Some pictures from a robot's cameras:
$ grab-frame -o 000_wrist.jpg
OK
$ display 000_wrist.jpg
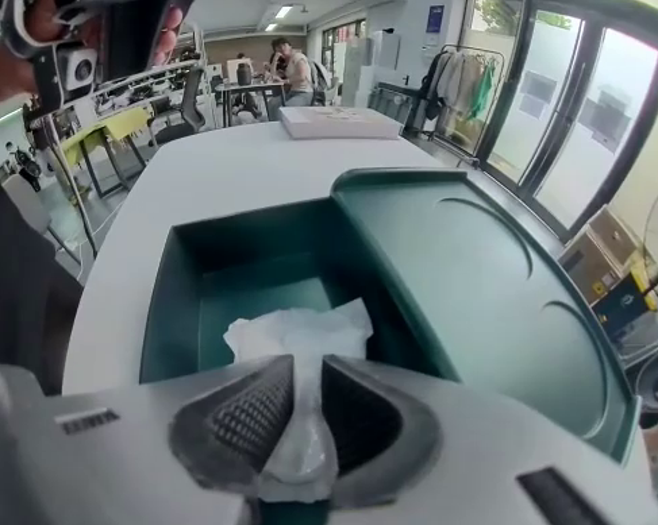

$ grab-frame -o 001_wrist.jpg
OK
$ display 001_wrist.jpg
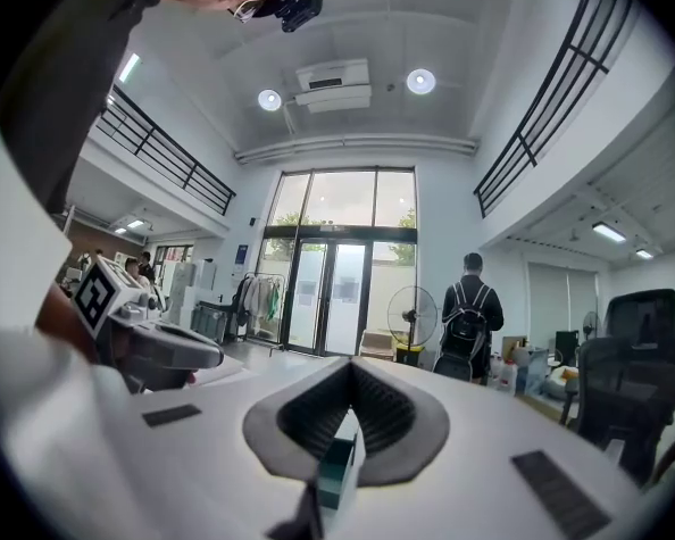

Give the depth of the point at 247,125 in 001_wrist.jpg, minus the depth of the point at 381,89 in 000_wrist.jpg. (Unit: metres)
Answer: 1.082 m
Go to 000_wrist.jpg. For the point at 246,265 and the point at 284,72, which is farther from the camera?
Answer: the point at 284,72
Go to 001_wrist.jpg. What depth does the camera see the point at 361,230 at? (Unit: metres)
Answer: 3.624 m
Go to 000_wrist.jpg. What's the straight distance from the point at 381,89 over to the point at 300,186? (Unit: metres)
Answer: 3.928 m
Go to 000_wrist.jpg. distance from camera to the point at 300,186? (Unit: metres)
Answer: 0.270 m
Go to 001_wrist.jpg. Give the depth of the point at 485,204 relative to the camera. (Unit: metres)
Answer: 2.728 m
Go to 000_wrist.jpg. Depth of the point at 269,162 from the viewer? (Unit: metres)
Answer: 0.309 m
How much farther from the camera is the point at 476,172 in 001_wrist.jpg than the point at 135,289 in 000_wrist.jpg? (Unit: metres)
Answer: 2.835 m
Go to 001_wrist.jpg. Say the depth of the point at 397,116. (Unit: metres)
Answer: 3.284 m
